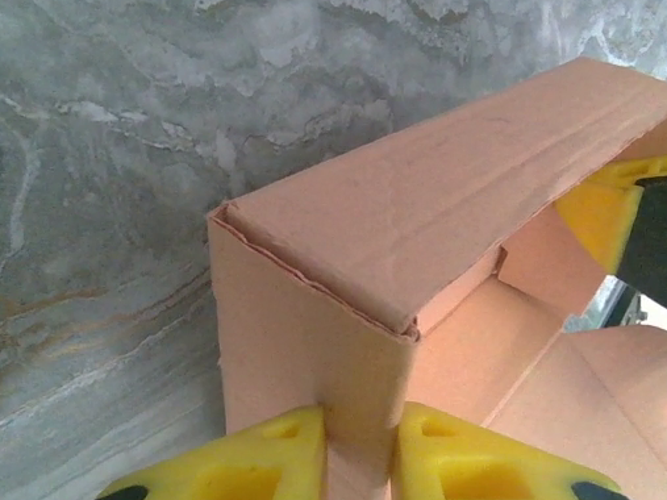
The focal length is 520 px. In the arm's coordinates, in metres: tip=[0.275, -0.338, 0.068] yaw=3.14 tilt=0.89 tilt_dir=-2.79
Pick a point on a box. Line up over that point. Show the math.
Box: pixel (408, 270)
Going straight down, the gripper lands at: (354, 432)
Offset right in the image ≈ 0.000 m
Offset up in the image ≈ 0.032 m
Image right, in the arm's axes = (cos(yaw), sin(yaw)) = (cos(3.14), sin(3.14)) = (-1.000, 0.002)
Image up, in the arm's axes = (-sin(yaw), cos(yaw)) = (-0.002, -1.000)
Move = offset right · image right + offset up · image up = 0.000 · (-1.000, 0.002) + 0.032 · (-0.002, -1.000) = (0.000, -0.032) m
Goal = tip + move = (0.275, -0.338) + (0.000, -0.032) = (0.275, -0.370) m
Distance to move = √(0.000² + (-0.032)²) = 0.032 m
Lined up to begin with (within 0.02 m)? 0.032 ≥ 0.02, so no
